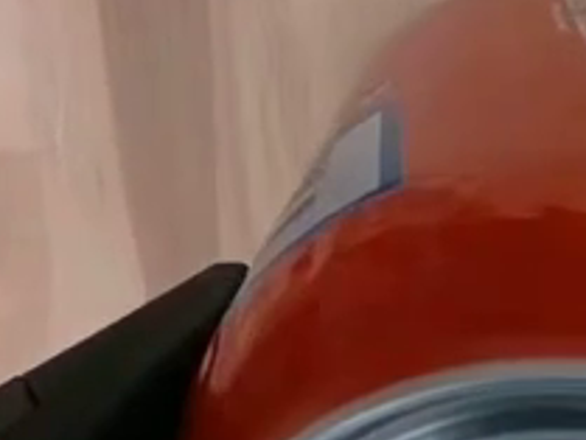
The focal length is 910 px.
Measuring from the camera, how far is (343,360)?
0.223 ft

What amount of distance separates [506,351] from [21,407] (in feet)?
0.123

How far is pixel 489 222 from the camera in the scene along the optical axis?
71mm

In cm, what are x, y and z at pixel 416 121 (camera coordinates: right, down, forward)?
(1.3, -1.0, 9.4)

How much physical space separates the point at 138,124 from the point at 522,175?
0.168m

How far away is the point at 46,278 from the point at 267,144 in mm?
72

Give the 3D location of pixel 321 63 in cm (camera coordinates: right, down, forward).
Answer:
(0.6, -3.0, 17.2)

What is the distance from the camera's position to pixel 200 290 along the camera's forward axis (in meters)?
0.102

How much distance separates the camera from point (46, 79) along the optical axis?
0.234 meters

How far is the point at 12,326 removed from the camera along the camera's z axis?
0.264 meters

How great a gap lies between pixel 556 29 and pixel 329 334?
3.13 inches

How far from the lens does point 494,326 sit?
0.214 ft

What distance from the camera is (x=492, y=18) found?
138 millimetres

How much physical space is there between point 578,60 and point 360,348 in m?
0.063

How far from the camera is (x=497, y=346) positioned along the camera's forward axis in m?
0.064

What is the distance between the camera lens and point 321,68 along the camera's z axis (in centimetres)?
17.2

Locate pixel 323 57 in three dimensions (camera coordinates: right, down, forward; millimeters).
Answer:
(6, -31, 171)

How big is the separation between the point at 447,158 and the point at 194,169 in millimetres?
158
